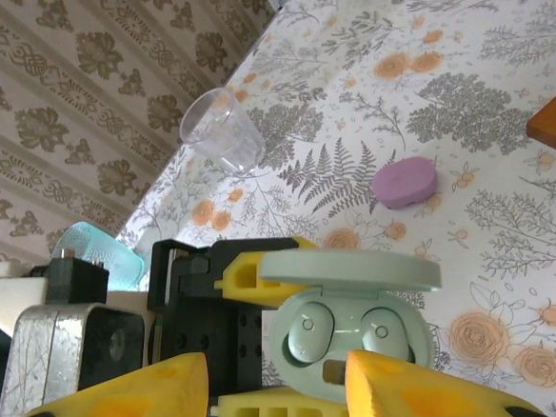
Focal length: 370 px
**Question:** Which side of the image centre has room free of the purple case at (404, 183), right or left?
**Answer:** Left.

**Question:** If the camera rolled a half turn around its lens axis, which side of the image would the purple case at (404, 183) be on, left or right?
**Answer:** Left.

